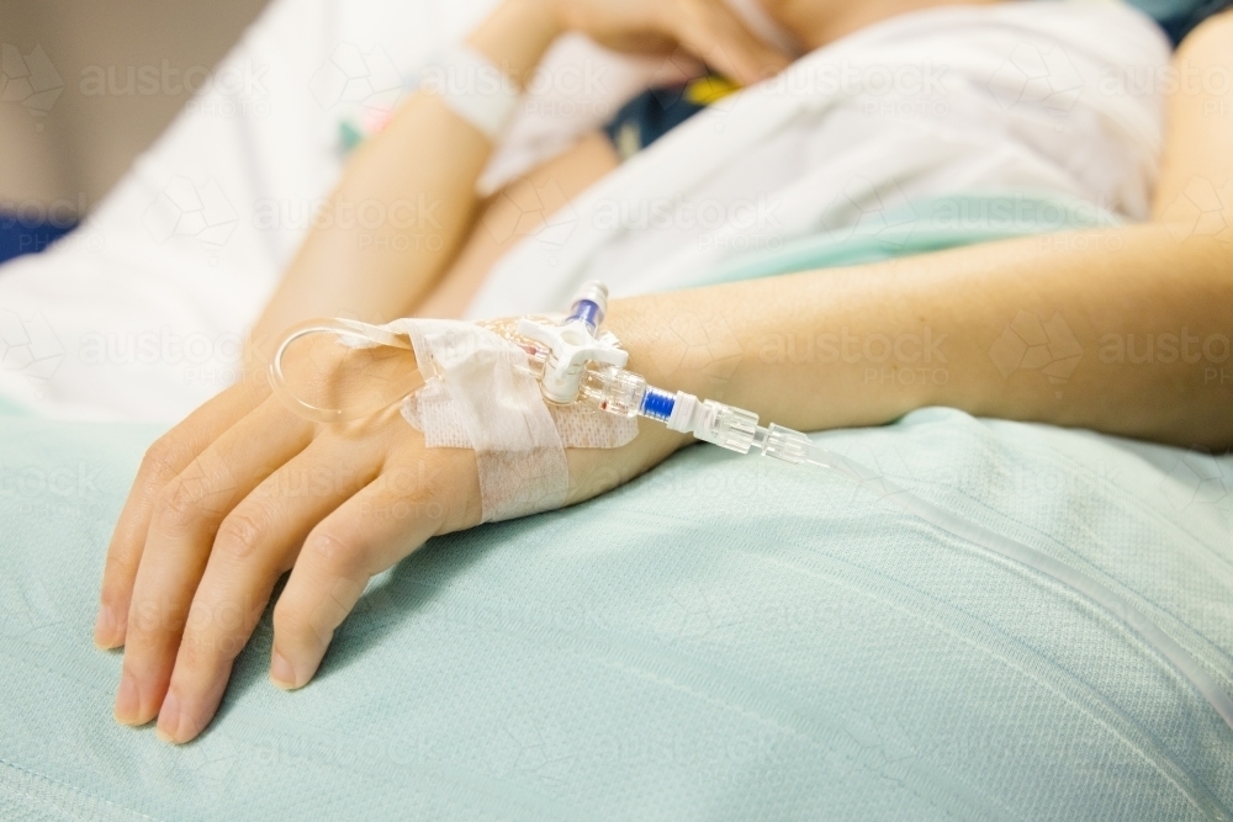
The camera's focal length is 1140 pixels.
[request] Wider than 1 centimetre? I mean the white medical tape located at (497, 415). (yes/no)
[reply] yes
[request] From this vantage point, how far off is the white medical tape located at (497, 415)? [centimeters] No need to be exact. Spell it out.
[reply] thirty-one centimetres
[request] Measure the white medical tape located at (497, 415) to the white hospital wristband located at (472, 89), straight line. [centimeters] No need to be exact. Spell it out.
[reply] thirty centimetres
